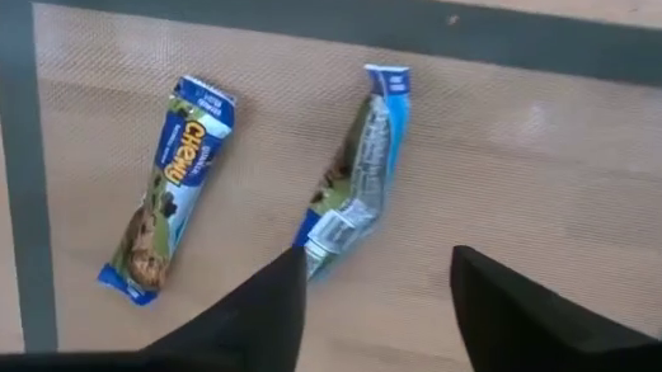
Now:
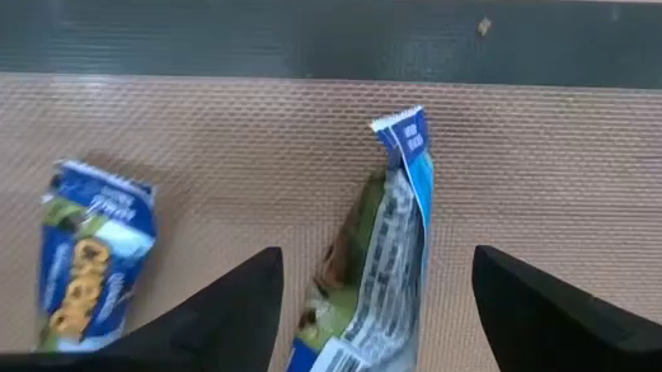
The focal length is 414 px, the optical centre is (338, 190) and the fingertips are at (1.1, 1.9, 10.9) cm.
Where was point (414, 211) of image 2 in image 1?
[387, 123]
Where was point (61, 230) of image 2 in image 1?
[178, 115]
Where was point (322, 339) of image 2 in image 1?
[324, 209]
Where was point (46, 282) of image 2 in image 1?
[165, 145]
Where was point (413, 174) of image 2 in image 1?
[390, 101]
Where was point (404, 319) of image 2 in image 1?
[377, 199]
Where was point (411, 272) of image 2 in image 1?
[382, 165]
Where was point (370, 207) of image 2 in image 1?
[361, 118]
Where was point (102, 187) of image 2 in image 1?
[204, 93]
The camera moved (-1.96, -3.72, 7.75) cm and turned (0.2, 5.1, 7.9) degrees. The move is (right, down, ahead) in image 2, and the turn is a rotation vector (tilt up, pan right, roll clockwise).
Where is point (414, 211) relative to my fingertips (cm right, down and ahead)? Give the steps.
Same point in image 1: (387, 123)
Lens distortion: small
Corrected for the turn = (387, 123) rotated by (-0.2, -5.1, -7.9) degrees = (341, 121)
Disparity in y = 121 - 211 = -90 px
Pixels from centre = 121 - 190 = -69 px
Depth = (focal length * move down - pixels from centre * move ahead) / disparity = (414 * (-3.72) - (-69) * 7.75) / (-90) = (-1540.08 - (-534.75)) / (-90) = -1005.33 / (-90) = 11.2 cm
Right of the camera = (x - centre x) * depth / focal length = (414 - 338) * 11.2 / 414 = 2.1 cm
Down from the camera = (y - centre y) * depth / focal length = (211 - 190) * 11.2 / 414 = 0.6 cm
Offset = (right, down, depth) - fingertips = (2.1, 0.6, 11.2) - (1.1, 1.9, 10.9) = (1.0, -1.3, 0.3) cm
Would closing now pinch that exact spot? maybe
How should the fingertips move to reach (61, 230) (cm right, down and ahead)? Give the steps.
Same point in image 1: (178, 115)
Lens distortion: small
Corrected for the turn = (178, 115) rotated by (-0.2, -5.1, -7.9) degrees = (125, 140)
Disparity in y = 140 - 230 = -90 px
Pixels from centre = 140 - 190 = -50 px
Depth = (focal length * move down - pixels from centre * move ahead) / disparity = (414 * (-3.72) - (-50) * 7.75) / (-90) = (-1540.08 - (-387.5)) / (-90) = -1152.58 / (-90) = 12.8 cm
Right of the camera = (x - centre x) * depth / focal length = (61 - 338) * 12.8 / 414 = -8.6 cm
Down from the camera = (y - centre y) * depth / focal length = (230 - 190) * 12.8 / 414 = 1.2 cm
Offset = (right, down, depth) - fingertips = (-8.6, 1.2, 12.8) - (1.1, 1.9, 10.9) = (-9.7, -0.7, 1.9) cm
Would closing now pinch that exact spot? no
